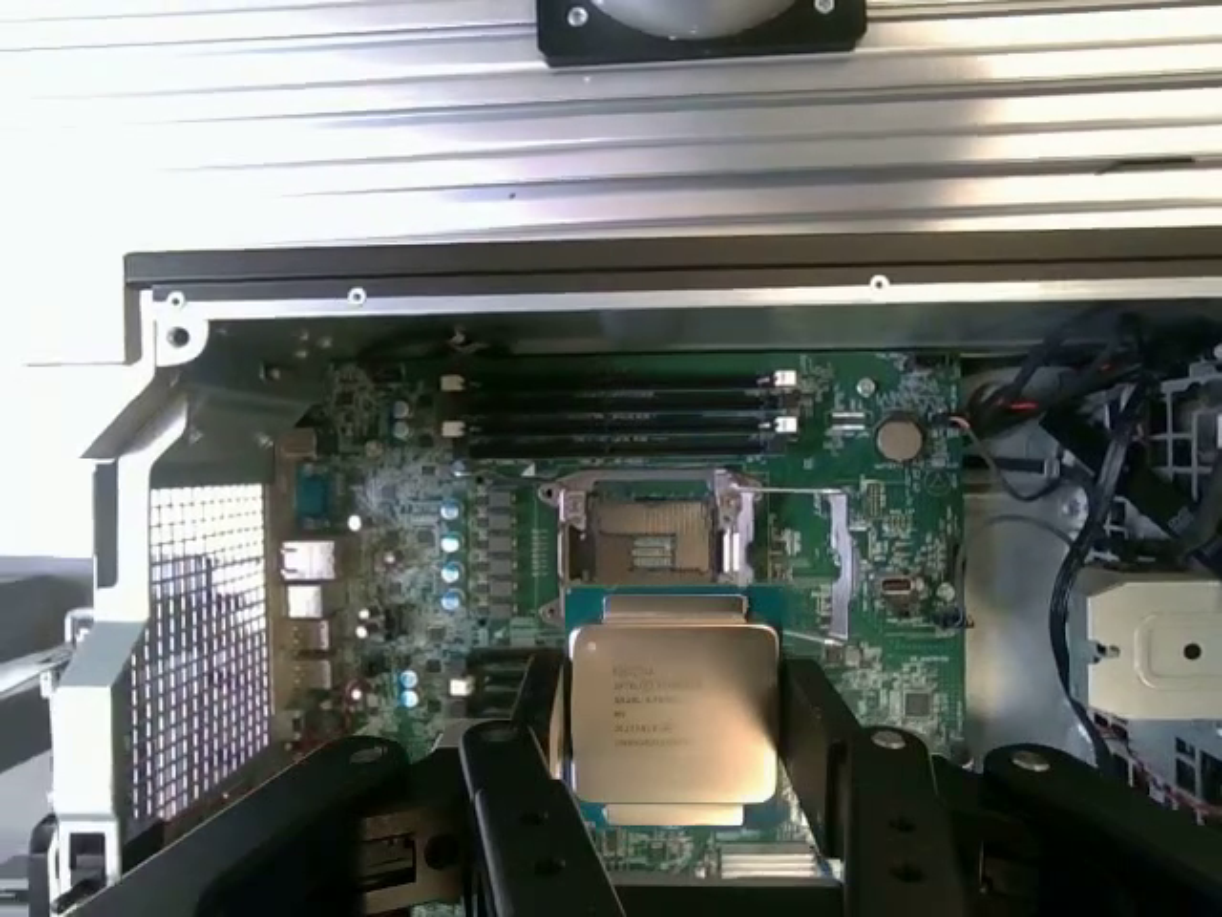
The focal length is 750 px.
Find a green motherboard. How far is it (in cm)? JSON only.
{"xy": [447, 467], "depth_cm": 35.0}
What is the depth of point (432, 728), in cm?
35.1
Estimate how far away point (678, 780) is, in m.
0.134
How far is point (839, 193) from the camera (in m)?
0.369
